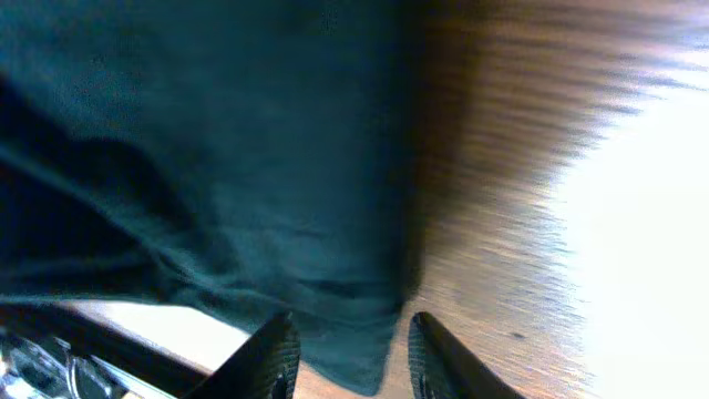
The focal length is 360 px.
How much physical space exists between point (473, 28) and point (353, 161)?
3.3 centimetres

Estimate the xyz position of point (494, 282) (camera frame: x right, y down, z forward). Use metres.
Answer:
(0.034, 0.020, 0.085)

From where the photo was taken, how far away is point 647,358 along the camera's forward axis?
0.08m

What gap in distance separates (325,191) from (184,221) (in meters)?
0.05

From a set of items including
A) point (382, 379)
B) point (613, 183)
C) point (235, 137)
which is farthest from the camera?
point (382, 379)

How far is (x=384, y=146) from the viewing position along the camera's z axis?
0.228ft

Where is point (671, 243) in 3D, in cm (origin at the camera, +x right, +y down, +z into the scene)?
(5.6, 0.8, 6.3)

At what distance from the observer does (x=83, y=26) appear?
0.08 meters

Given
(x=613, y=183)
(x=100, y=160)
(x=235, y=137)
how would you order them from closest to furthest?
(x=613, y=183)
(x=235, y=137)
(x=100, y=160)

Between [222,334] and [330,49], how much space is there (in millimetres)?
158

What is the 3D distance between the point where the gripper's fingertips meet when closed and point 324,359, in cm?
5.2

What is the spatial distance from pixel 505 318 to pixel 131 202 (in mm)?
116

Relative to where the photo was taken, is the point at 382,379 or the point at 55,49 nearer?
the point at 55,49

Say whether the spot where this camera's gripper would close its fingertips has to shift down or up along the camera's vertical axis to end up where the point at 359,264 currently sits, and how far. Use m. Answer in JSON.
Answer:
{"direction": "up", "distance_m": 0.018}

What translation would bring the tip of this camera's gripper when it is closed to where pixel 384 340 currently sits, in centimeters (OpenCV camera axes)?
(1.1, 1.1, 2.0)

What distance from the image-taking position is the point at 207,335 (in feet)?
0.61

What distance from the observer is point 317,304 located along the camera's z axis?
0.11 metres

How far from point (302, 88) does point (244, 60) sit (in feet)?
0.04

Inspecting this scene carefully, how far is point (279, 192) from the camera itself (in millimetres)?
87

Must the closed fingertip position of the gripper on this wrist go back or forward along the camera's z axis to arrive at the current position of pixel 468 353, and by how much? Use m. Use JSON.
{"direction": "back", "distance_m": 0.026}

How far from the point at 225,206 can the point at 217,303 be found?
0.200ft

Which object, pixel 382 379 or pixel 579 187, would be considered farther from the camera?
pixel 382 379

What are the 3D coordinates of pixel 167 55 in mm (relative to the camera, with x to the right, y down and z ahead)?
(-37, -29, 72)

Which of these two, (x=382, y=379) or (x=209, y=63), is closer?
(x=209, y=63)

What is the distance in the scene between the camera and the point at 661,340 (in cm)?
7.7

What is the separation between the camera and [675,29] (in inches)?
1.78

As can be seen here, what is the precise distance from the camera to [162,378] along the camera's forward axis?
26.0cm
